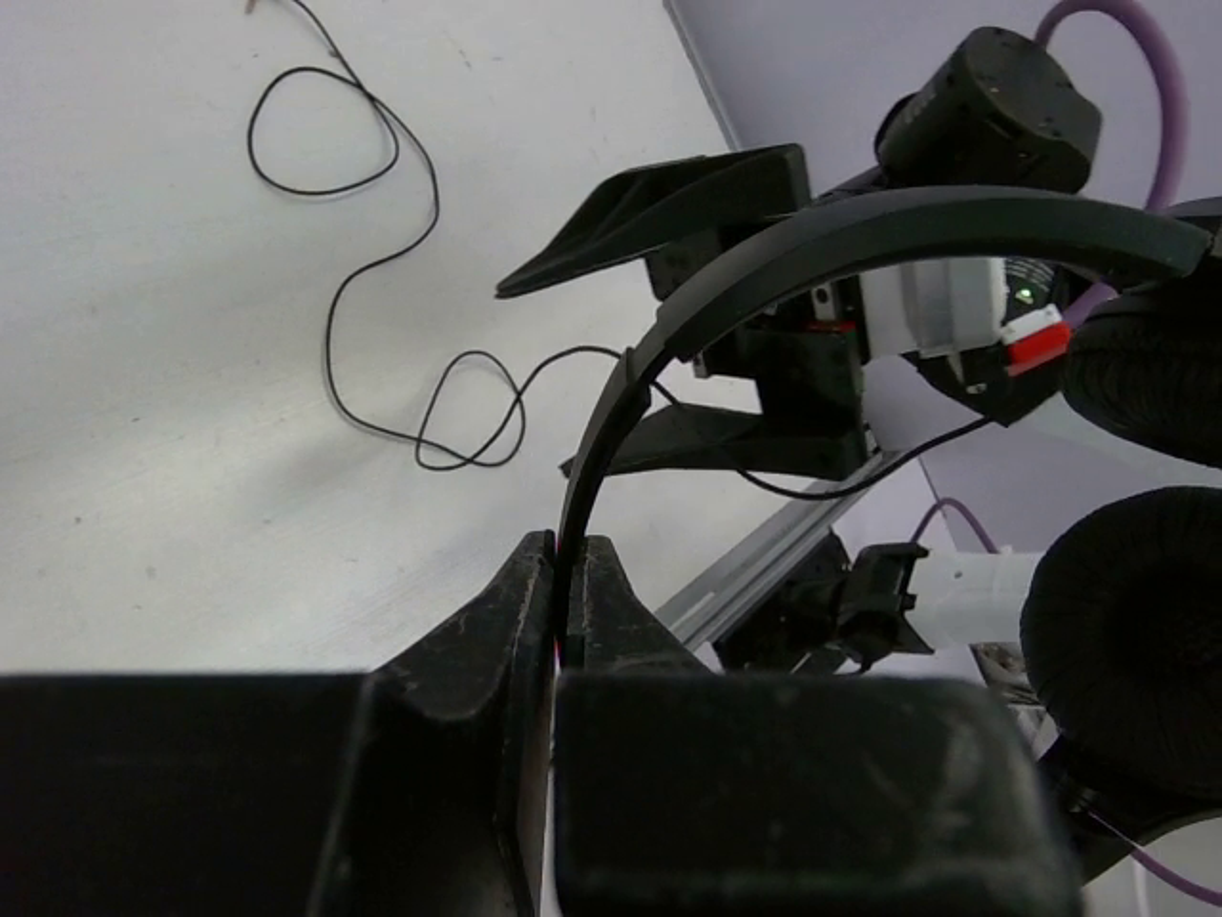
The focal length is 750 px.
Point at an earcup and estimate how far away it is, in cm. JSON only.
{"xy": [1121, 612], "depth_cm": 16.3}
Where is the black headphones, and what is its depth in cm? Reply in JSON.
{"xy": [1142, 377], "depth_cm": 12.2}
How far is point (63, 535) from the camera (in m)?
0.389
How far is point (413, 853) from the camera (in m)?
0.050
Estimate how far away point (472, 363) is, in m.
0.554
